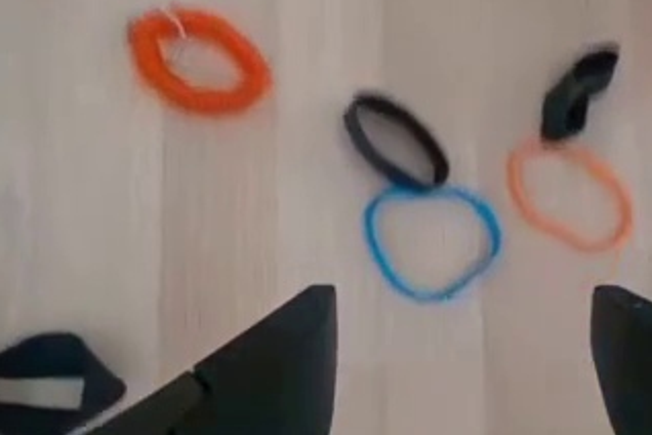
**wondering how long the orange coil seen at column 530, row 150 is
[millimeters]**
73

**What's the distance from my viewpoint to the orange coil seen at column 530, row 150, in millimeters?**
327

